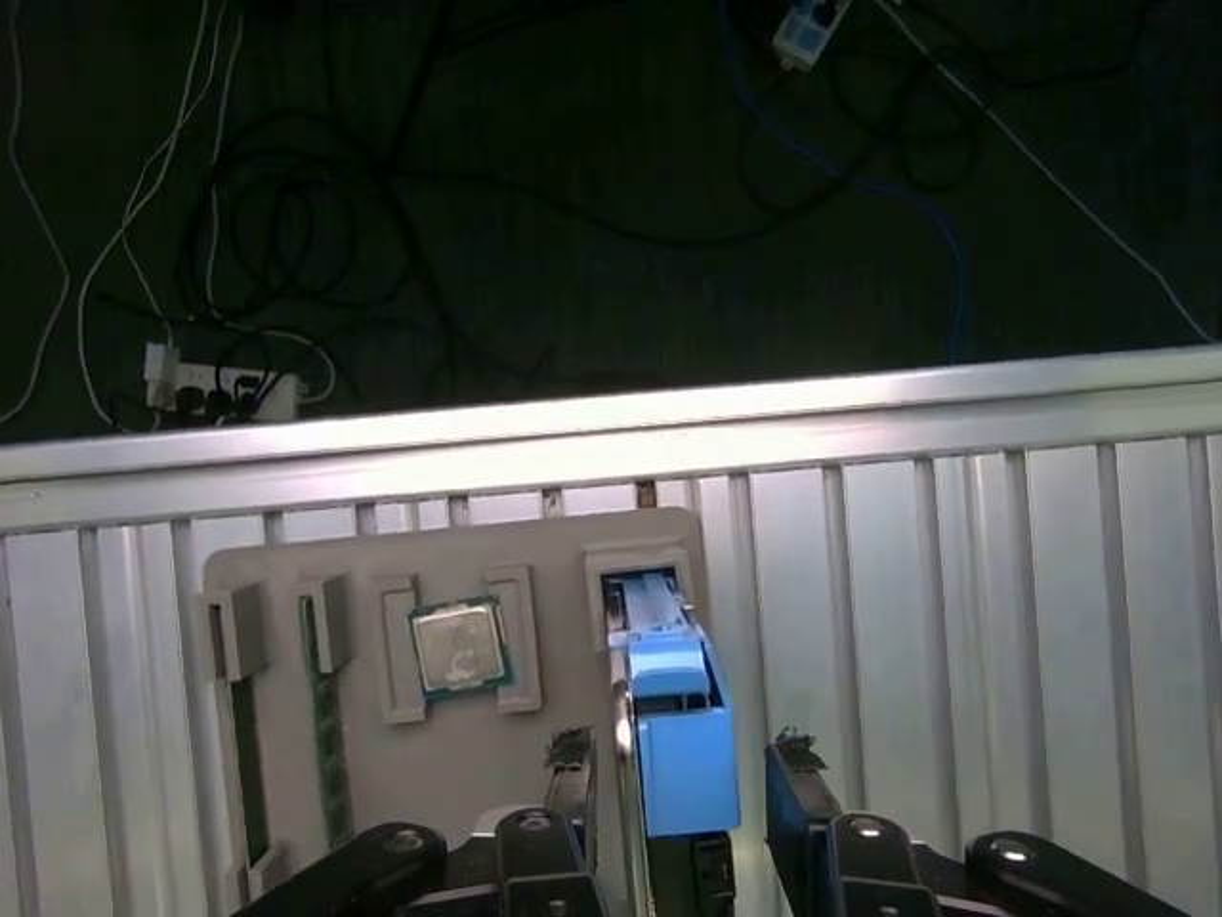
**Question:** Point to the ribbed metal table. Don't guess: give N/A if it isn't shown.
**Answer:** 955,575

